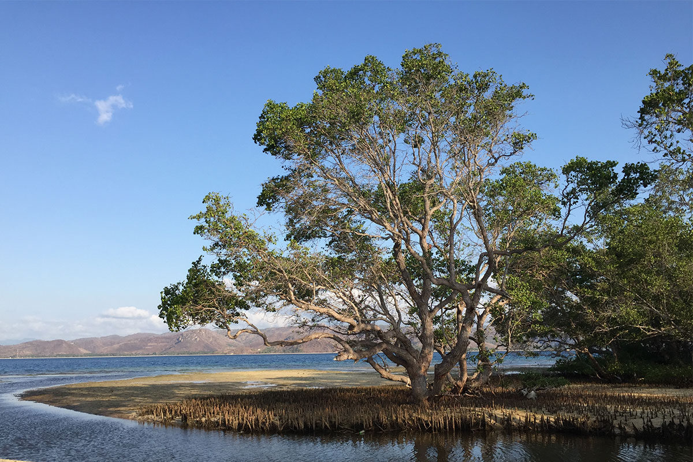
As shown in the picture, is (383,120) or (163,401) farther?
(163,401)

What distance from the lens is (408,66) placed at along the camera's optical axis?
20969mm

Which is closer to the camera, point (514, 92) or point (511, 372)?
point (514, 92)

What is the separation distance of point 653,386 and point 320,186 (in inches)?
935

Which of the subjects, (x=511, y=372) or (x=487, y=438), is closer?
(x=487, y=438)

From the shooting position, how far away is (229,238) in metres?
20.6

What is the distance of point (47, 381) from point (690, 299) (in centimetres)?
6585

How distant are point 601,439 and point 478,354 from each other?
809cm

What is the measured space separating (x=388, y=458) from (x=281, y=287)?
349 inches

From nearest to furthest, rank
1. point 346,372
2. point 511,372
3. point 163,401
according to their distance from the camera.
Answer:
point 163,401
point 511,372
point 346,372

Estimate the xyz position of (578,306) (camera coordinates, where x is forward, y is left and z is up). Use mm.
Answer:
(32156, -15079, -4926)

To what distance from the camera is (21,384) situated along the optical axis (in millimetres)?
55375

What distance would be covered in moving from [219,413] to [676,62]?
21.5 m

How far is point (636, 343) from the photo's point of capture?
114 ft

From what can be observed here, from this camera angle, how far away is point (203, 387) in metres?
41.4

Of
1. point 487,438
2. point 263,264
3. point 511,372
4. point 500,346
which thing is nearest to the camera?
point 487,438

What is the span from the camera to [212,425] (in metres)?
21.0

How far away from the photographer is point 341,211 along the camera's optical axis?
24.4 meters

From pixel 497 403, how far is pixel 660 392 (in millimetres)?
10950

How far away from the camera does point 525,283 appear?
2231 cm

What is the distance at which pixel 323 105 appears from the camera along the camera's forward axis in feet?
68.1

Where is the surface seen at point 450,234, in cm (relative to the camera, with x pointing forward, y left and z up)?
(2209, -465, -17)

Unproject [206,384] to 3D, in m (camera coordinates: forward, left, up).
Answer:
(45.97, 12.99, -14.22)
